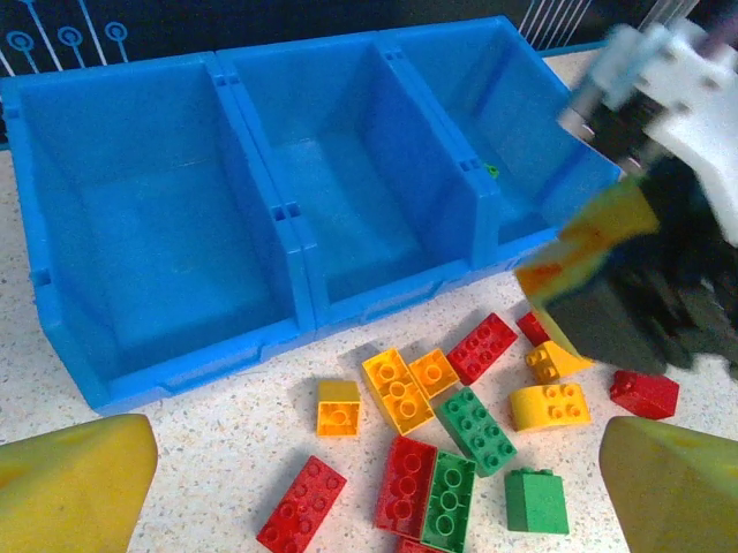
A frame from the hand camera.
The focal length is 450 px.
Side to side, the width of the yellow lego @ (398, 396) is about 0.036 metres.
When the yellow brick @ (434, 373) and the red lego @ (308, 500) are compared by camera distance, the farther is the yellow brick.
A string stretched from the yellow lego @ (398, 396) to the yellow brick @ (434, 373) would measure 0.037 metres.
The longest visible dimension of the yellow lego @ (398, 396) is 0.064 metres.
To grasp the yellow brick @ (434, 373), the gripper must open about 0.031 metres.
